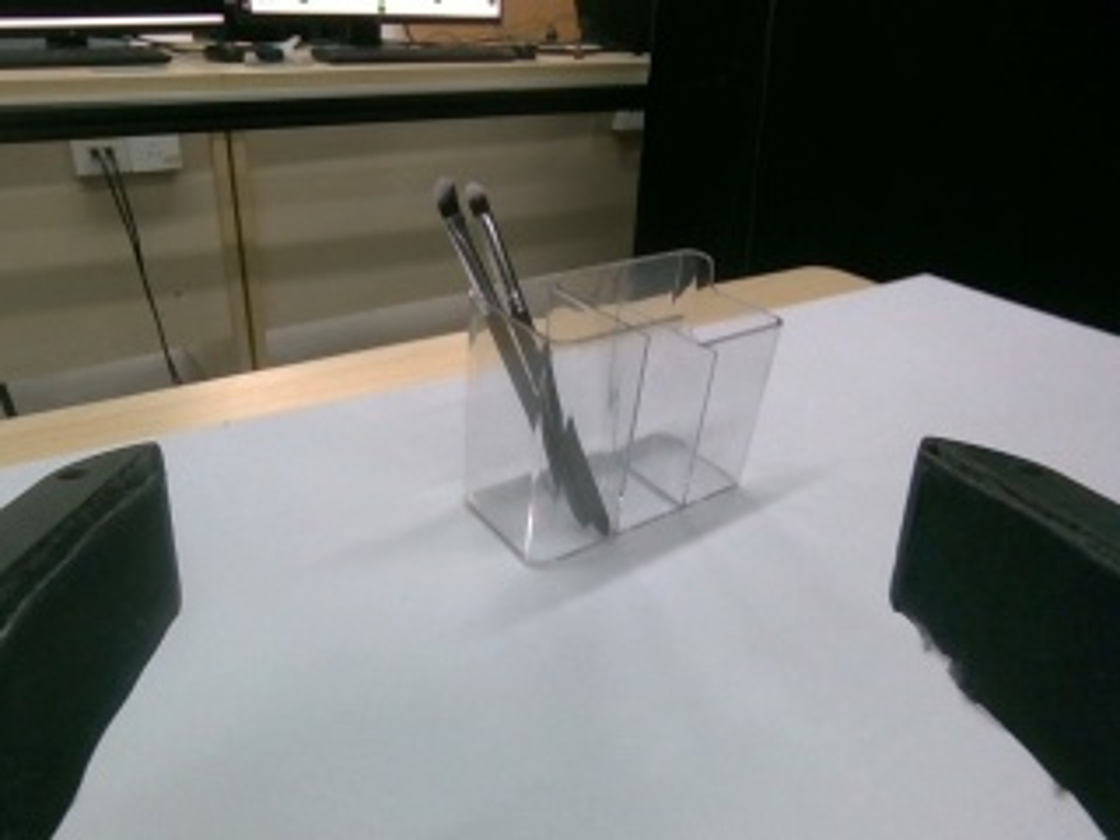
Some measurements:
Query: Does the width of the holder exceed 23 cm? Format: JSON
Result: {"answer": false}
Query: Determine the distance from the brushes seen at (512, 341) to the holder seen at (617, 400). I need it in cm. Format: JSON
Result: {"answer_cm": 5}
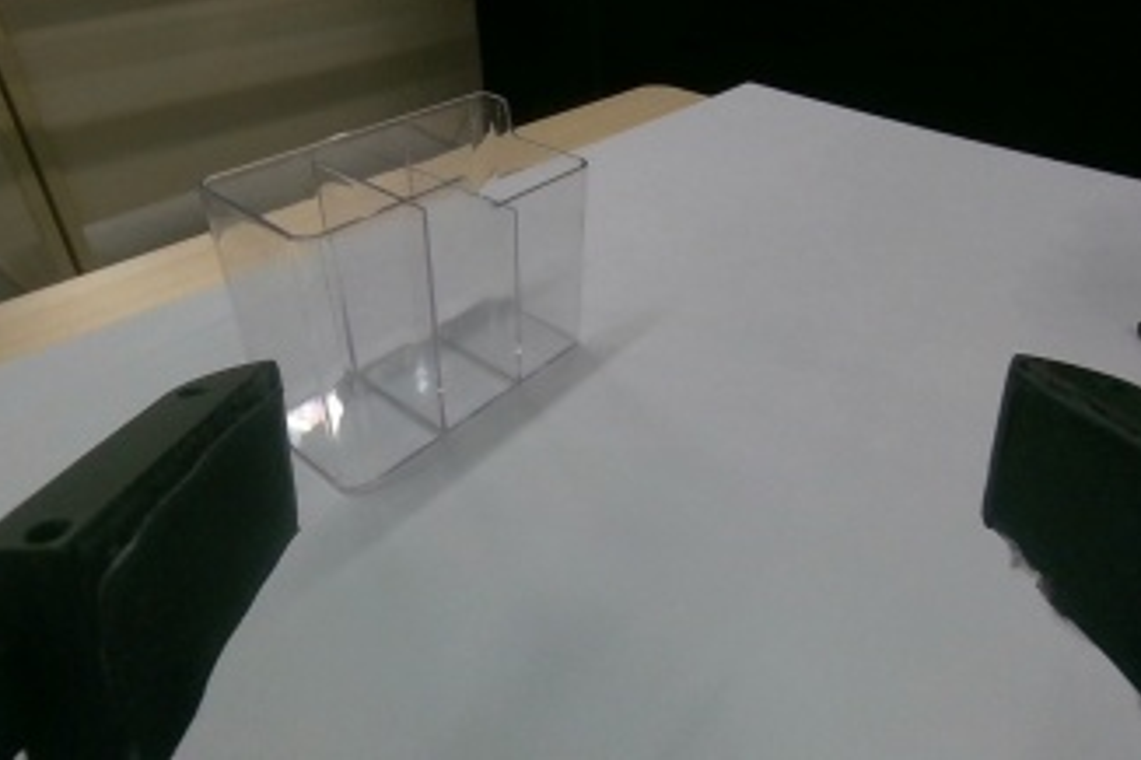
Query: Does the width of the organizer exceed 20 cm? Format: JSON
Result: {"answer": false}
